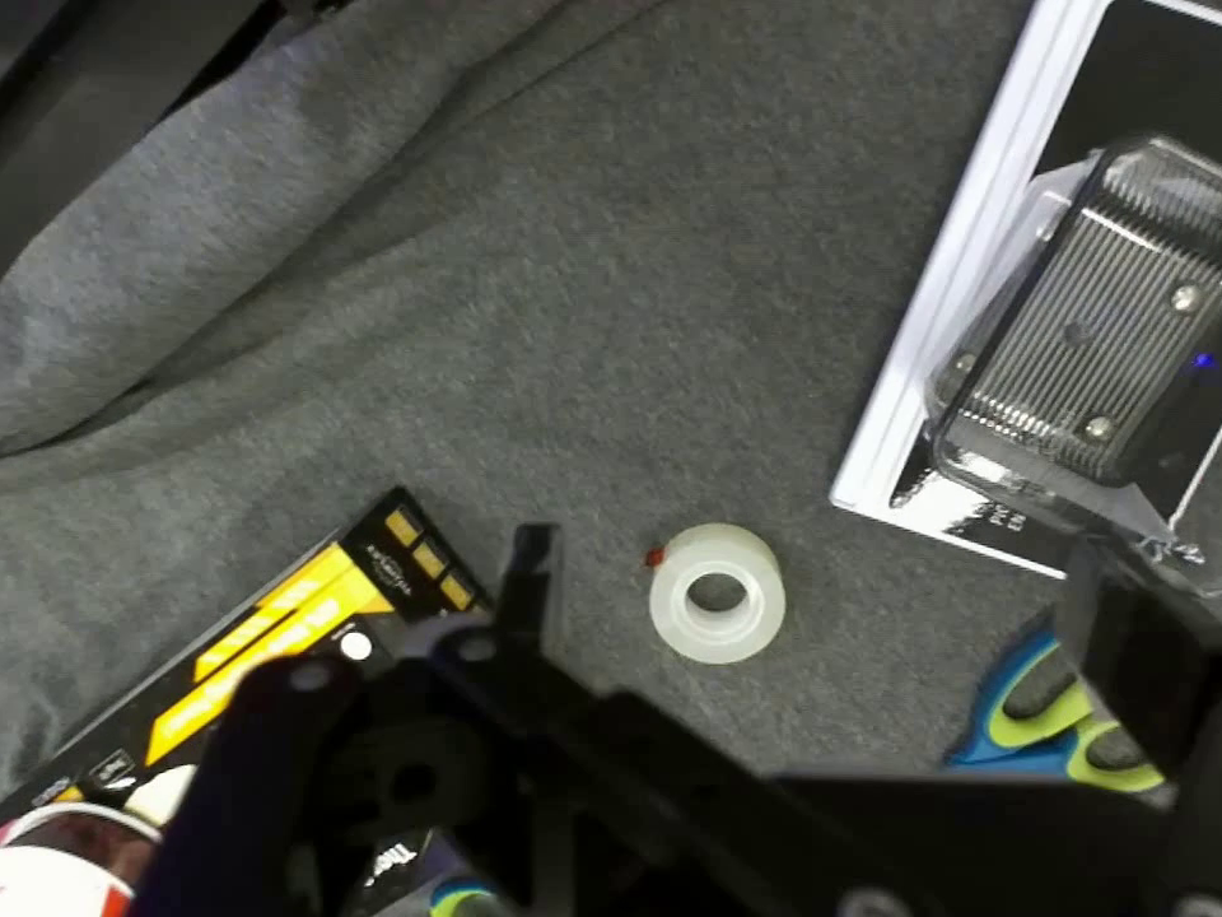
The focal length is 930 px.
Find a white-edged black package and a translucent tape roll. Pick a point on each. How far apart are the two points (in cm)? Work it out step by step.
White-edged black package: at (1221, 92), depth: about 31.0 cm
Translucent tape roll: at (716, 641), depth: about 38.1 cm
Gap in the image plane: about 25.4 cm
Depth gap = 38.1 - 31.0 = 7.1 cm
Distance = sqrt(gap in the image plane^2 + depth gap^2) = sqrt(25.4^2 + 7.1^2) = 26.4 cm
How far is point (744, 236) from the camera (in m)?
0.347
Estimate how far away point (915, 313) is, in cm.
34.2
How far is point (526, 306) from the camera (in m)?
0.362
